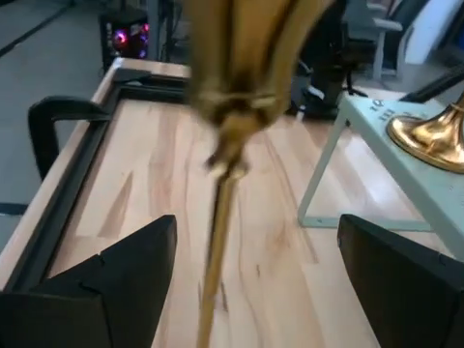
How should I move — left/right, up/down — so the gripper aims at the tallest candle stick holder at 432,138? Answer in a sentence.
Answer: Translate 122 mm to the right and 9 mm up.
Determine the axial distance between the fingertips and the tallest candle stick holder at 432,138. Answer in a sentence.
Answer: That'd be 104 mm.
